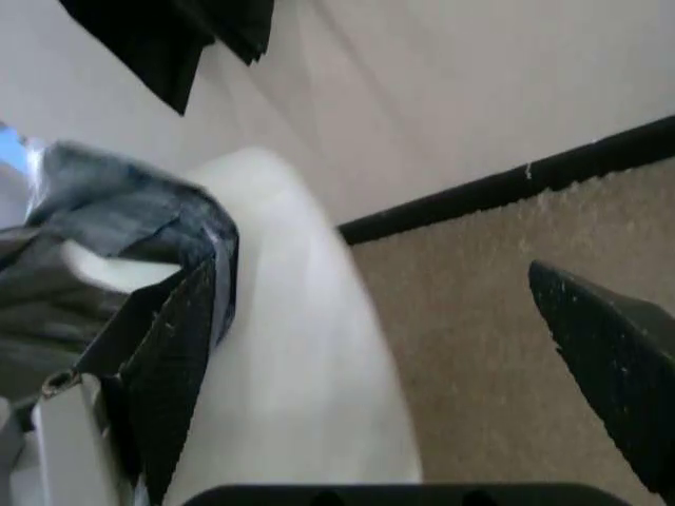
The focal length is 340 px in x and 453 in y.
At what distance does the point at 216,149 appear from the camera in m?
0.585

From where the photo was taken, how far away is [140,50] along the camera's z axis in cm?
35.3

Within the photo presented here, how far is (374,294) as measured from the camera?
2.084ft
